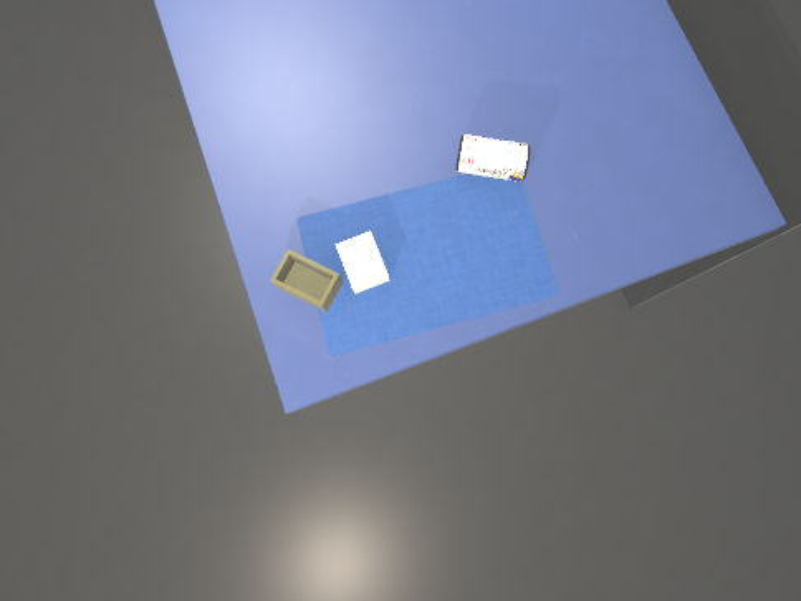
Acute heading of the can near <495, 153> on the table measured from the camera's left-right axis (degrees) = 10
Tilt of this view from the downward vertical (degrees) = 11
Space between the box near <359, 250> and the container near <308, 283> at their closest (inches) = 0.4
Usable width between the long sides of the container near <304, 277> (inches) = 1.8
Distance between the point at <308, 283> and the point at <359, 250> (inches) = 4.3
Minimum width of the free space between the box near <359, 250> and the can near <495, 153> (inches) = 7.4
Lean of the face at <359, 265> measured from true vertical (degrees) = 90
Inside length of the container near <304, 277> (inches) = 3.3
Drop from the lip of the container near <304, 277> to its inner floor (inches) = 2.0
